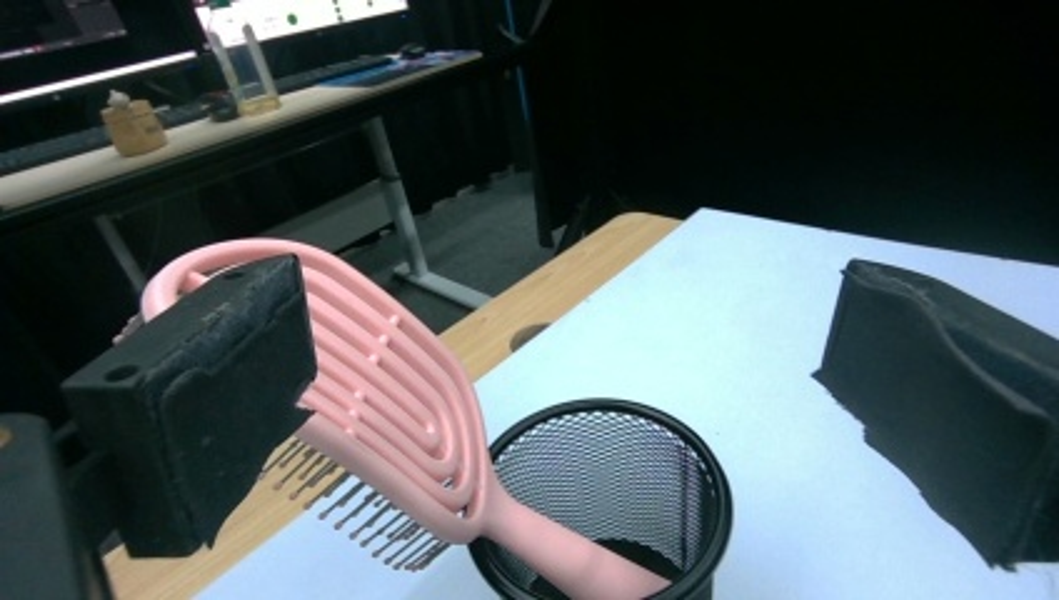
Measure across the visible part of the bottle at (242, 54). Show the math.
Actual span ~ 7.6 cm
Edges: (220, 64), (257, 49)
Apparent span = sqrt((257 - 220)**2 + (64 - 49)**2) = 40 px
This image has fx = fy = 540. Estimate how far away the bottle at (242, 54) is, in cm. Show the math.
Distance = focal length * actual span / apparent span = 540 * 7.6 / 40 = 102.6 cm
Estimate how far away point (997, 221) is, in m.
0.96
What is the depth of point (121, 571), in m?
0.32
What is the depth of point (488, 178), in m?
2.56
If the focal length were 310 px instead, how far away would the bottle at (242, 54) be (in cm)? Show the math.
Distance = focal length * actual span / apparent span = 310 * 7.6 / 40 = 58.9 cm
